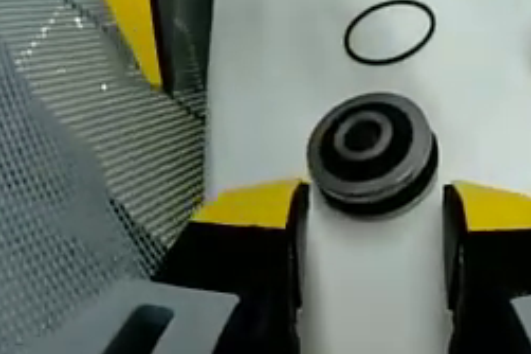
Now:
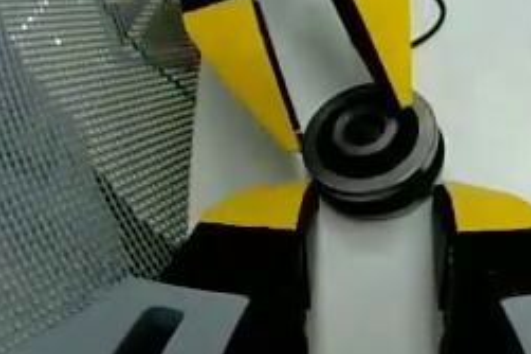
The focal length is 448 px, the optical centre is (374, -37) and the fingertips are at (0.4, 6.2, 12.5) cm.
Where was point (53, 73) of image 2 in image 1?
[60, 95]
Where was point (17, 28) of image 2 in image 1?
[22, 53]
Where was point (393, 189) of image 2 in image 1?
[390, 190]
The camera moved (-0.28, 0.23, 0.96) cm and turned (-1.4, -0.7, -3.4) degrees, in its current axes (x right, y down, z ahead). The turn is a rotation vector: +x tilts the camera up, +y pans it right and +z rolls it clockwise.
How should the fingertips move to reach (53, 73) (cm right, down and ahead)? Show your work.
Match in image 1: (60, 95)
Lens distortion: too large to triangulate
Depth by eye: about 14.8 cm
Right of the camera: about -13.4 cm
Down from the camera: about 4.6 cm
From the fingertips = (right, down, depth) - fingertips = (-13.4, 4.6, 14.8) - (0.4, 6.2, 12.5) = (-13.8, -1.6, 2.3) cm
Between the fingers? no
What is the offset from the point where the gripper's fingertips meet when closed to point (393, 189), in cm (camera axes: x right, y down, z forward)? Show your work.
Match in image 1: (390, 190)
Lens distortion: too large to triangulate
Depth by eye: about 11.1 cm
Right of the camera: about 0.5 cm
Down from the camera: about 6.1 cm
From the fingertips = (right, down, depth) - fingertips = (0.5, 6.1, 11.1) - (0.4, 6.2, 12.5) = (0.1, -0.1, -1.4) cm
Between the fingers? yes
